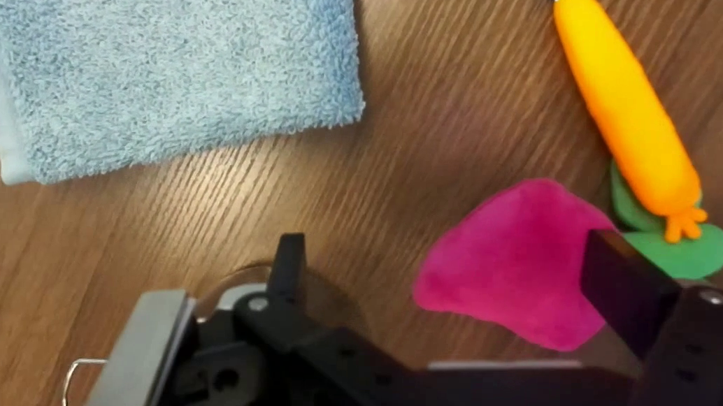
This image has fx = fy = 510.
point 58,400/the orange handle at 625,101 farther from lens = point 58,400
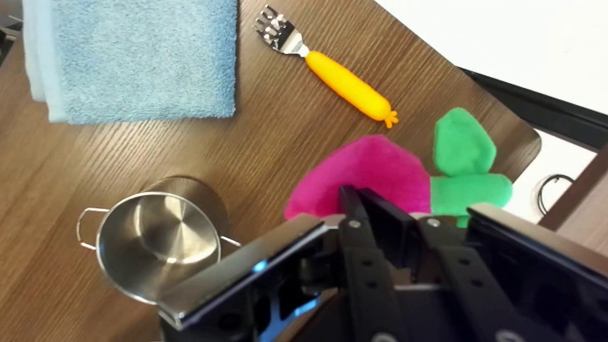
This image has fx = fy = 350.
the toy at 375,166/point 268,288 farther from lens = the toy at 375,166
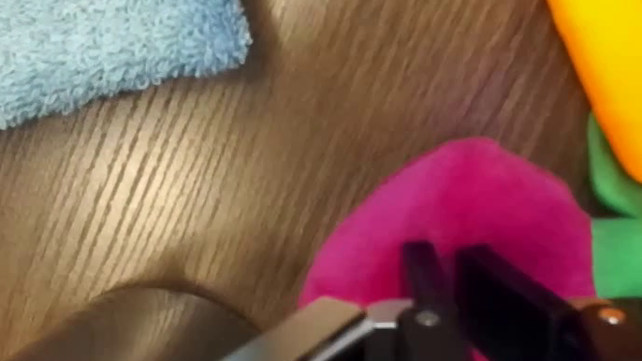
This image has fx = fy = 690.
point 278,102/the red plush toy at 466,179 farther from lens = point 278,102
